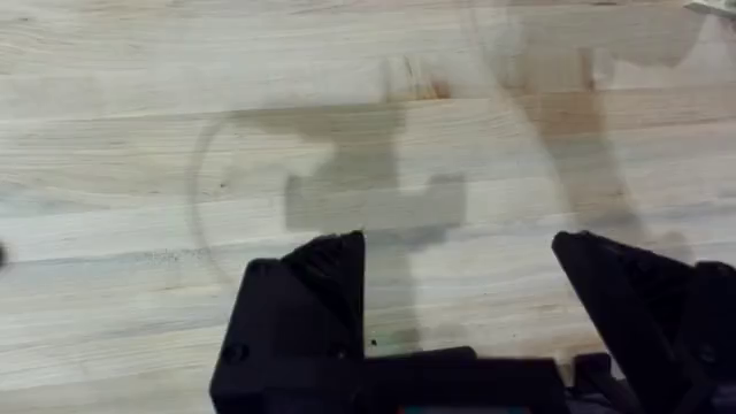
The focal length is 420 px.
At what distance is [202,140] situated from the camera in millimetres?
431

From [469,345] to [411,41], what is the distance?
35.1cm

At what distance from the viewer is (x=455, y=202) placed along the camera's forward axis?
1.545 feet

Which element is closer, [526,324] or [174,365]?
[174,365]

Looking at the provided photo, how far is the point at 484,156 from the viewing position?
466 millimetres

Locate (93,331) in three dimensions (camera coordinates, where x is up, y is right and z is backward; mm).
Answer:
(-129, -291, -449)

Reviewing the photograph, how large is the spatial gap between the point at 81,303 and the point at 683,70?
712 millimetres

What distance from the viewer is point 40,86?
0.407 meters

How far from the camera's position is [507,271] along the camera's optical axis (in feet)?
1.610

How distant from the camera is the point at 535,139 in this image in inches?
18.49

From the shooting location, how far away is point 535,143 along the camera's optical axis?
470 millimetres

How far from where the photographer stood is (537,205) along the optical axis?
482 mm

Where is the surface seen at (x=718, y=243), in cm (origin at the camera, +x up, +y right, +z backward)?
(-3.9, 43.5, -51.6)

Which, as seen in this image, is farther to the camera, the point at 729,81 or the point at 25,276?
the point at 729,81

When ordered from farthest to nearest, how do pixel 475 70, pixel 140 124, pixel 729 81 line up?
pixel 729 81 > pixel 475 70 > pixel 140 124

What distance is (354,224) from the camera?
0.462m

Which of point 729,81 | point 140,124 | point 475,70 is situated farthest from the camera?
point 729,81

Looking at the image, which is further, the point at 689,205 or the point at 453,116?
the point at 689,205

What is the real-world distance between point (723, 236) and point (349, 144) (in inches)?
18.69

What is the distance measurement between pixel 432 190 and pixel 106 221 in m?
0.346

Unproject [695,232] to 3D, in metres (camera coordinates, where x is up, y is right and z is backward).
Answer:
(-0.026, 0.403, -0.510)

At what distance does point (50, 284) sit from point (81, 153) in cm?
14.3

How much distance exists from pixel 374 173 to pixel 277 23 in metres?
0.180
